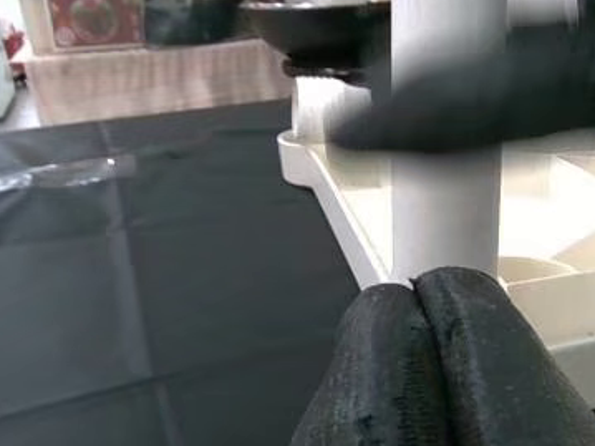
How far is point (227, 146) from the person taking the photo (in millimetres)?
647

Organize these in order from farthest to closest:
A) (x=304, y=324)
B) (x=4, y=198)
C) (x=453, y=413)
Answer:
1. (x=4, y=198)
2. (x=304, y=324)
3. (x=453, y=413)

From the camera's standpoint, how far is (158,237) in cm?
46.2

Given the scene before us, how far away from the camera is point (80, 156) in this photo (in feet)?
2.096

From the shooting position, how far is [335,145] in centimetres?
19.2

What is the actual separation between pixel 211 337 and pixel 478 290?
0.904 ft

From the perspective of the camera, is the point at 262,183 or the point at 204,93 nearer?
the point at 262,183

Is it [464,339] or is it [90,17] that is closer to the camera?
[464,339]

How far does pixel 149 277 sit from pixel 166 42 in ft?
3.101

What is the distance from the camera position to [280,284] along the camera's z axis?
15.35 inches

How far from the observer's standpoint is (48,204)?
0.524 meters

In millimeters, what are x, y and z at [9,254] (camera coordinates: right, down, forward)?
(-185, 20, 459)

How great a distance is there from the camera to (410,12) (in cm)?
19.0

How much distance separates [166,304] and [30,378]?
0.259 feet

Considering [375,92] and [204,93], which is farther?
[204,93]

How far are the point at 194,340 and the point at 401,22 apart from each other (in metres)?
0.206

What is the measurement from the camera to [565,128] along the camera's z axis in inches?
6.46

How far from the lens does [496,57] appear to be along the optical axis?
17.1cm

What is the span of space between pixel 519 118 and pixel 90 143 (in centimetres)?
57.5

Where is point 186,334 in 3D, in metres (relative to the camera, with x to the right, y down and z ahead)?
(-0.055, 0.056, 0.350)

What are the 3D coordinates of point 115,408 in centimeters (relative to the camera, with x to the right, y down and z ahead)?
(-7.8, 8.1, 30.2)

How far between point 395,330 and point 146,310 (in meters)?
0.315

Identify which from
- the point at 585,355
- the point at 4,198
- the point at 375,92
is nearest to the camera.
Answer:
the point at 375,92
